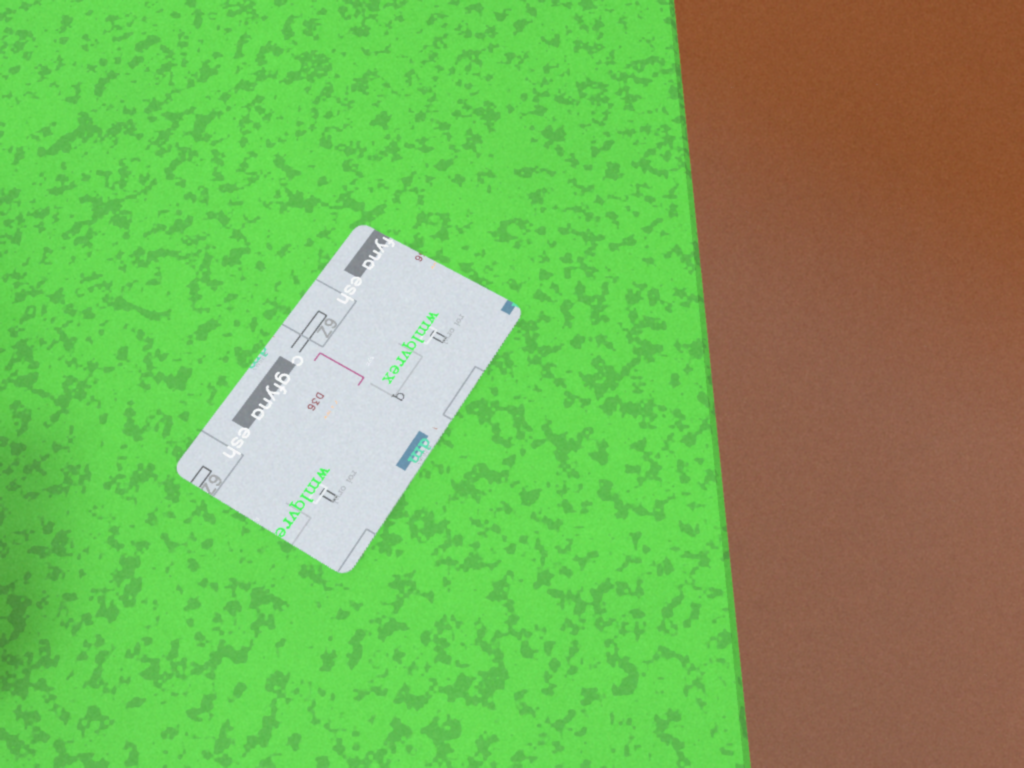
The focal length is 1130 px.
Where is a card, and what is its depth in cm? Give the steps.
Position in the image: (350, 397)
Endpoints: (259, 524), (434, 261)
Apparent span = sqrt((434 - 259)^2 + (524 - 261)^2) = 316 px
Actual span: about 8.6 cm
Distance = focal length * actual span / apparent span = 1130 * 8.6 / 316 = 30.8 cm
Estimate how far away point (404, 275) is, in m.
0.312
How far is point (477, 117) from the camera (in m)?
0.334
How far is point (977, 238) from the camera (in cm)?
125.5
